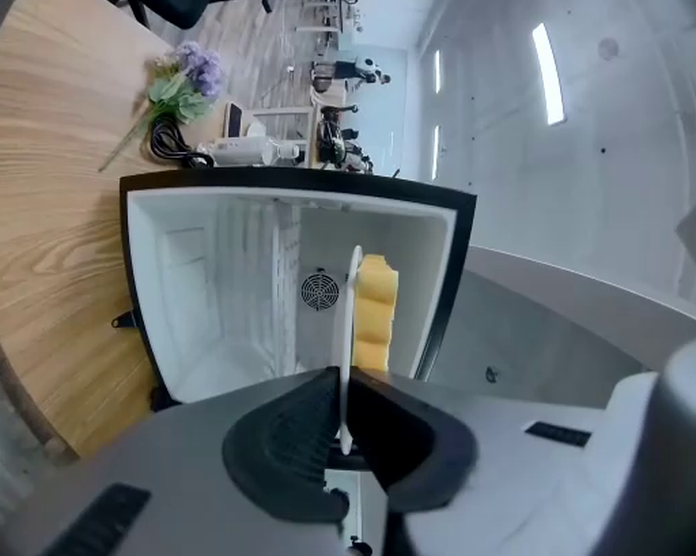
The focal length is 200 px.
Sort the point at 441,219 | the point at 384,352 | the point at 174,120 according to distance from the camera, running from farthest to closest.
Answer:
the point at 174,120
the point at 441,219
the point at 384,352

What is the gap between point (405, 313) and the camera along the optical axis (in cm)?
29.1

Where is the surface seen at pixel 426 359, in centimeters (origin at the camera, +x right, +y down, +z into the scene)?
(10.1, 10.6, 24.9)

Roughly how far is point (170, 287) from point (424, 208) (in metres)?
0.390

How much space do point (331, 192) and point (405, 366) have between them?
0.241 m

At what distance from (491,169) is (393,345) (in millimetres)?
4019

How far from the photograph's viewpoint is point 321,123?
1.555 meters

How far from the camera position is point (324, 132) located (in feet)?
5.164

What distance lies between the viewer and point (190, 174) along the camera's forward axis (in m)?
0.170

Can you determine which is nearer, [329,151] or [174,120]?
[174,120]

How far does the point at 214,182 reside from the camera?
0.574 ft

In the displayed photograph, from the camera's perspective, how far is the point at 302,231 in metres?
0.392

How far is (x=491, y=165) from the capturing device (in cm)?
287.0

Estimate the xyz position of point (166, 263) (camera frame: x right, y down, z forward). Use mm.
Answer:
(-288, -22, 258)

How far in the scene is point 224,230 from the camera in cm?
37.9

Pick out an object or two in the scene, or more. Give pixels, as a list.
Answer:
- thin white plate (350, 306)

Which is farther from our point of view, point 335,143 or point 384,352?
point 335,143

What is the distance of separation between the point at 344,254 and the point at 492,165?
12.935 feet
